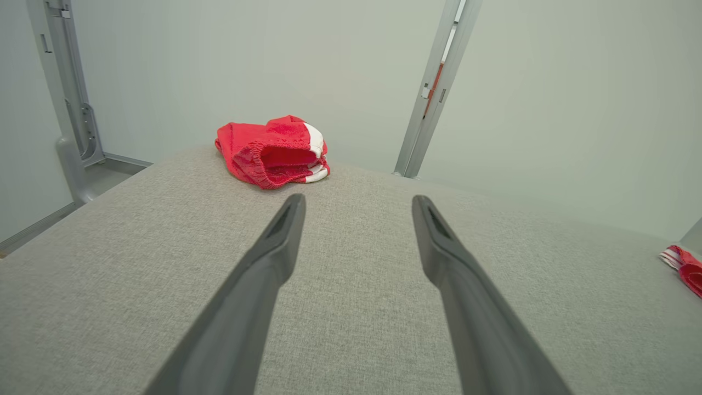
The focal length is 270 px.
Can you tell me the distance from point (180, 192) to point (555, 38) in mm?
834

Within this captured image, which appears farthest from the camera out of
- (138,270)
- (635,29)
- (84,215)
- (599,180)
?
(599,180)

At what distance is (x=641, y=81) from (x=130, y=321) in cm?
106.4

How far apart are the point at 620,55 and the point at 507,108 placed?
11.11 inches

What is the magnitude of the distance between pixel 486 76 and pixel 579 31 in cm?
22.6

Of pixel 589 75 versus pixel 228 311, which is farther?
pixel 589 75

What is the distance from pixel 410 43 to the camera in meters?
0.651

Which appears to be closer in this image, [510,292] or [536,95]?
[510,292]

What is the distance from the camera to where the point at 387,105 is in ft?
2.380

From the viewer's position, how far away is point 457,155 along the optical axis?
0.771 meters

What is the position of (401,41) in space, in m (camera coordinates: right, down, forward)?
(0.122, -0.359, 0.652)

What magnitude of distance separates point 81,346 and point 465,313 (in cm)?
24.6

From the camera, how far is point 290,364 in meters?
0.186

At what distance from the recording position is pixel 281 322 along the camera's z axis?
208 mm

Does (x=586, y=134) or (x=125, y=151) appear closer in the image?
(x=586, y=134)

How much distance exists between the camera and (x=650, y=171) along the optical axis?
2.428 ft

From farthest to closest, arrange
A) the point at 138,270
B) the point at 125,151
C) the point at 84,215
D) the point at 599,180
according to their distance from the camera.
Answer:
the point at 125,151
the point at 599,180
the point at 84,215
the point at 138,270

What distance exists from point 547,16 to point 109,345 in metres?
0.902

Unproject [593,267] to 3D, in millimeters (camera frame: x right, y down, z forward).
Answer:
(322, 106, 344)

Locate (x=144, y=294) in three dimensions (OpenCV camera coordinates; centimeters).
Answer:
(-16.4, 8.4, 20.6)

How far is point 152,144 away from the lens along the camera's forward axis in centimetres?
84.3

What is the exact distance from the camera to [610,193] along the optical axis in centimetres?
78.2

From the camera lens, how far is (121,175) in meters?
0.884
